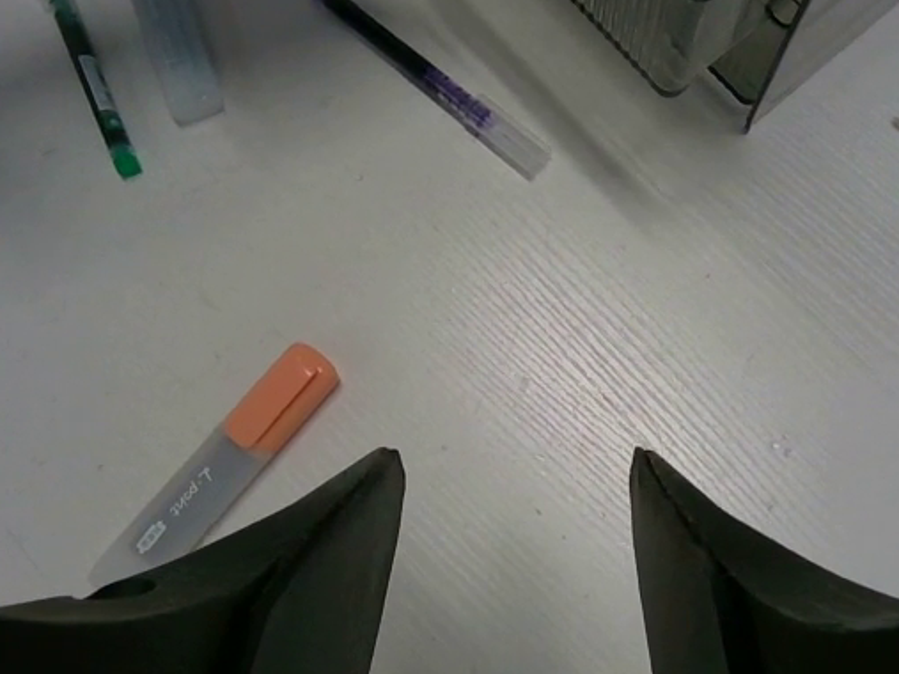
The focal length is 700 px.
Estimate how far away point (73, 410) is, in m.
0.28
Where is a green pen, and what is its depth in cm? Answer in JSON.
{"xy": [77, 43], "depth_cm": 30.9}
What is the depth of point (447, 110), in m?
0.31
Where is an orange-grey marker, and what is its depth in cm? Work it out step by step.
Pixel: (302, 378)
Endpoints: (193, 456), (237, 495)
Size in pixels = √((237 - 193)² + (495 - 456)²) = 59 px
Real size ≈ 2.3 cm
Depth = focal length × real size / size in pixels = 700 × 2.3 / 59 = 27.3 cm
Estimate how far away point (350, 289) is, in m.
0.29
